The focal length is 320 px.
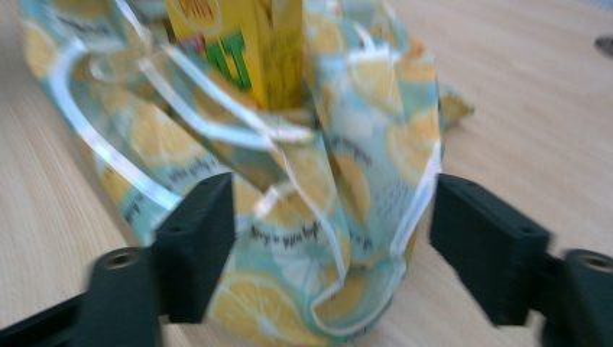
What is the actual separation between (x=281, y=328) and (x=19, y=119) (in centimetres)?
25.5

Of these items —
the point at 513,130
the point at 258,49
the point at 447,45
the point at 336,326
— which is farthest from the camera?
the point at 447,45

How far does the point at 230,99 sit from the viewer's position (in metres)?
0.164

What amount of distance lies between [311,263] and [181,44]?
0.140m

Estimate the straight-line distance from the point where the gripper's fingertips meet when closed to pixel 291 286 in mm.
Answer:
51

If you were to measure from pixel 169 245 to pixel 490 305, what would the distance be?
7.4 cm

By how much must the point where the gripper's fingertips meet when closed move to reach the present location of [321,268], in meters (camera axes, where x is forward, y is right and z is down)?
(0.015, -0.002, 0.032)

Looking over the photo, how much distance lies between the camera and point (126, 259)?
0.062m

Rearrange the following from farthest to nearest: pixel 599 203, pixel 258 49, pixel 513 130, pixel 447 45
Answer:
1. pixel 447 45
2. pixel 513 130
3. pixel 599 203
4. pixel 258 49

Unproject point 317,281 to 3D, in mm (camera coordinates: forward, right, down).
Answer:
(135, 5, 46)

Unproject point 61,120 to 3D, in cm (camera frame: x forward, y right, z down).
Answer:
(23.7, -18.6, -4.0)

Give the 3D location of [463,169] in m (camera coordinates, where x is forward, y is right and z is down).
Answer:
(0.210, 0.106, -0.002)

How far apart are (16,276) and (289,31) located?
195mm

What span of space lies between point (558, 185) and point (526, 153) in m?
0.029

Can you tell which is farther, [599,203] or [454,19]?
[454,19]

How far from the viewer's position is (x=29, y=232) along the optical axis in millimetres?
181

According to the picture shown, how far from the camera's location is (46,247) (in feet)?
0.577

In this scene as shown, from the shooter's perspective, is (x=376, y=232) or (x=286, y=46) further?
(x=286, y=46)

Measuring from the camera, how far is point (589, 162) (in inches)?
8.47

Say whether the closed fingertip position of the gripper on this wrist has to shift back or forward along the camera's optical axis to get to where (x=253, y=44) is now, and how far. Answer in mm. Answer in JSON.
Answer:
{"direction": "forward", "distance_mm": 43}

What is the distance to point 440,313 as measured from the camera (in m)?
0.155

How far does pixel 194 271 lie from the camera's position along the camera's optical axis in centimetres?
6.6

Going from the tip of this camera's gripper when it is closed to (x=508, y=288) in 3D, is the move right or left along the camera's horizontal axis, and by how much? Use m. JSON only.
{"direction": "right", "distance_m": 0.036}

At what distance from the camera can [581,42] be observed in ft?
1.022

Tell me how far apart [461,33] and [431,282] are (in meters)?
0.269

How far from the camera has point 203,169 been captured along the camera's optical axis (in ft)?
0.530

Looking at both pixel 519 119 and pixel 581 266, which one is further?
pixel 519 119
